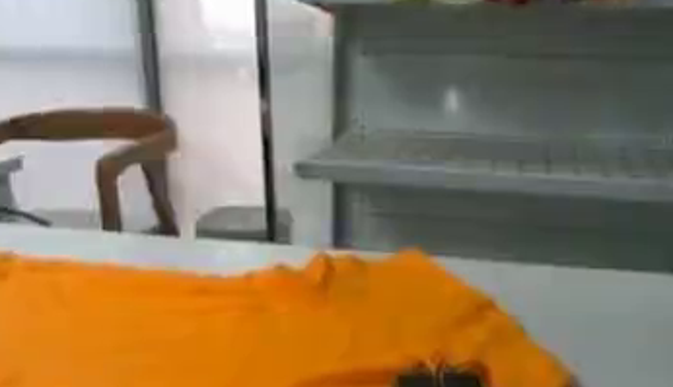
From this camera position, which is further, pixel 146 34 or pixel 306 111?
pixel 146 34

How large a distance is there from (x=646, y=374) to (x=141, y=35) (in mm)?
2011

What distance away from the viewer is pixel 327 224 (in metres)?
1.65

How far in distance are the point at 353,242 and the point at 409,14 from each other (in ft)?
2.02

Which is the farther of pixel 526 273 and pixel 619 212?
pixel 619 212

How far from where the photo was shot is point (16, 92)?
2385mm

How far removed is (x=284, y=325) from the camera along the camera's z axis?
1.659 feet

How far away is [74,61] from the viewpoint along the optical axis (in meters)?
2.28

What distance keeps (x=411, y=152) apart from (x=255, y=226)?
55.2 cm

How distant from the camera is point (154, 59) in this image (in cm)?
215.9

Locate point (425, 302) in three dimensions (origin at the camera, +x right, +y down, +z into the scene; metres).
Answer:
(0.075, 0.092, 0.535)

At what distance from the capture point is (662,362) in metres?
0.43

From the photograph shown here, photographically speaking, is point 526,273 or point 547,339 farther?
point 526,273

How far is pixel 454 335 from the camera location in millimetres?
476

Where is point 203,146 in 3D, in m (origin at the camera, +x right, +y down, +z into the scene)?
(-0.422, -0.146, 2.184)

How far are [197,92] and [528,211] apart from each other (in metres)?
1.13

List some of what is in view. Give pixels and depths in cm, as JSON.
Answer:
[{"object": "T-shirt", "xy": [142, 364], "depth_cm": 45.4}, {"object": "wooden chair", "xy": [88, 125], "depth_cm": 206.2}]

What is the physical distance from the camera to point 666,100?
1.47m
